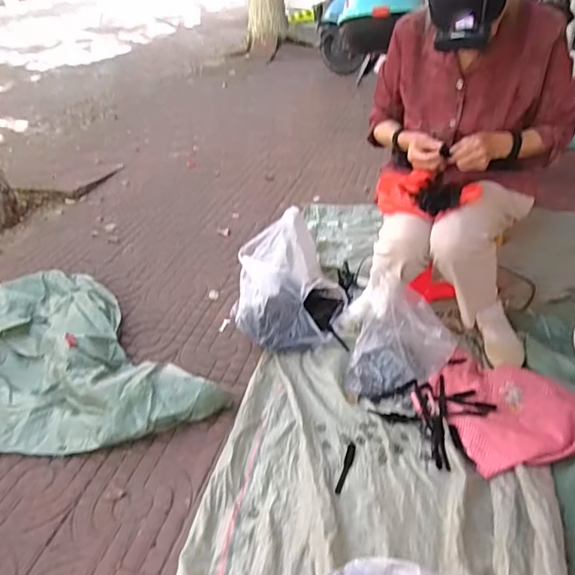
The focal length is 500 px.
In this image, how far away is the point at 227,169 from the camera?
2.748m

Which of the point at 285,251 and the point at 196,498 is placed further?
the point at 285,251

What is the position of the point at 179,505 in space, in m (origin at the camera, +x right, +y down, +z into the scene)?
(-0.225, 0.455, 1.046)

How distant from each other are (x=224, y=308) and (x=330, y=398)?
1.785 feet

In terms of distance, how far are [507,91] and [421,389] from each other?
741 mm

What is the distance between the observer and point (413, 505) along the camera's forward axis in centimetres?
100.5

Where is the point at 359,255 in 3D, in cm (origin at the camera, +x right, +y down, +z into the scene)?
(26.6, -11.7, 184.3)

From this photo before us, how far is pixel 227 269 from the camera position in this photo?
1.860 m

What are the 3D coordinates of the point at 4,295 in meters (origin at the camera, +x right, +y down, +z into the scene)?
(-0.987, 0.028, 1.751)

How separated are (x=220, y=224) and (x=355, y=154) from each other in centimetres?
97.9

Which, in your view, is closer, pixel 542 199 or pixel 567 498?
pixel 567 498

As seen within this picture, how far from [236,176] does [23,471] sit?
182.7cm

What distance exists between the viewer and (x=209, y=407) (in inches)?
48.23

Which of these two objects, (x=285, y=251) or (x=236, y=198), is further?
(x=236, y=198)

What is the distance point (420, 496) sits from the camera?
102.2cm

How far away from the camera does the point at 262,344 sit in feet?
4.543

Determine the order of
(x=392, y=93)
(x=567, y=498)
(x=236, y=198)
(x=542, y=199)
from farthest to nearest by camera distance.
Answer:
(x=236, y=198), (x=542, y=199), (x=392, y=93), (x=567, y=498)

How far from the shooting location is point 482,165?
1156 mm

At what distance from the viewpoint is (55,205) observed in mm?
2484

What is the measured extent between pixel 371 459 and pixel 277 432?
224 mm

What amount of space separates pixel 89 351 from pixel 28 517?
0.450 metres

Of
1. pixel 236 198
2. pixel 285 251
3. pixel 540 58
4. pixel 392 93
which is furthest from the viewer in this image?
pixel 236 198

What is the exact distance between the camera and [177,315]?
1639 millimetres
